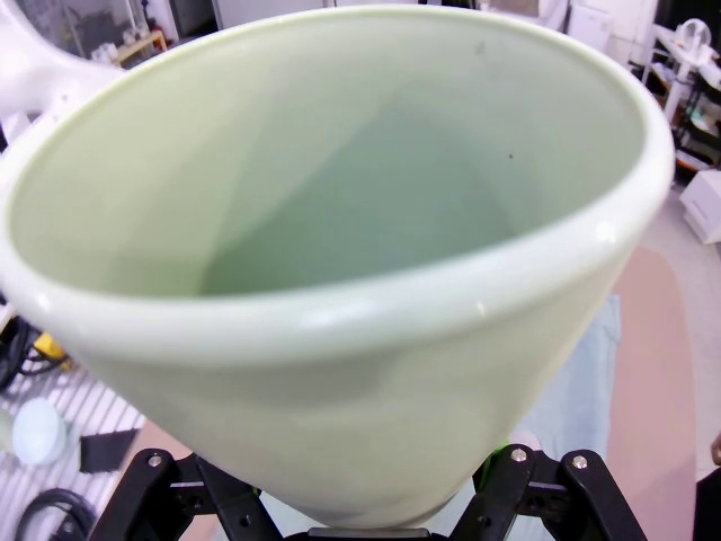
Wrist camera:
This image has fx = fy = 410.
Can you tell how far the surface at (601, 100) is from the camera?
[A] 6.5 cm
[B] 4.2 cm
A
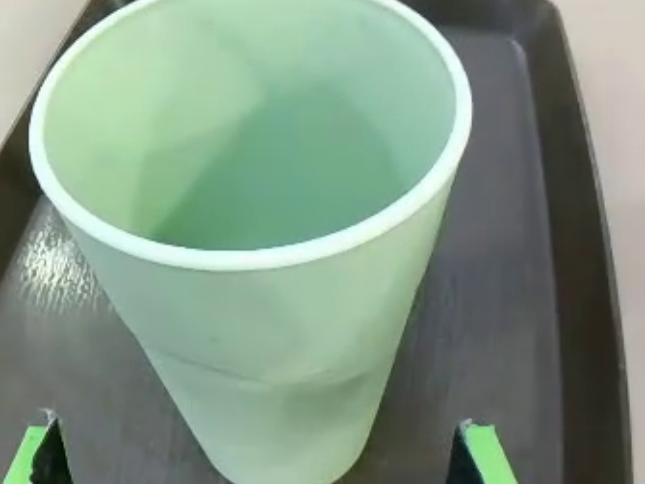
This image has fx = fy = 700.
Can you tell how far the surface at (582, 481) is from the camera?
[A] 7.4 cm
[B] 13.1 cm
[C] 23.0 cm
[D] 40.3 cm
C
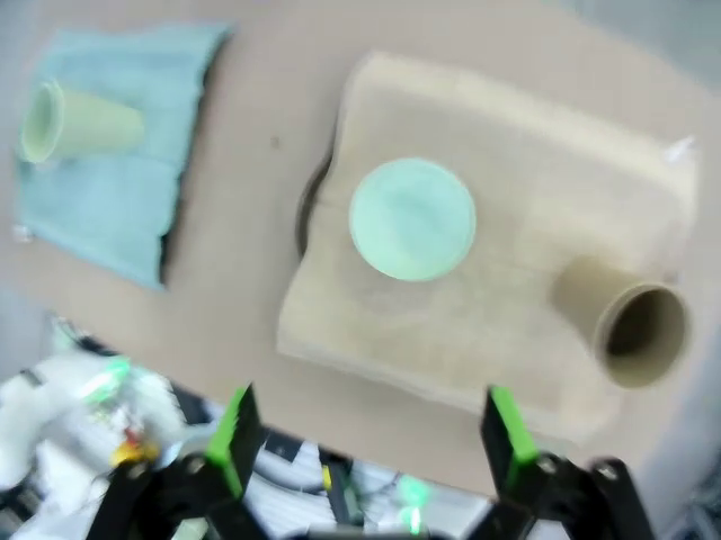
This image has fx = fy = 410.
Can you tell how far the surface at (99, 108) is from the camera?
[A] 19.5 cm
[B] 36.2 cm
B
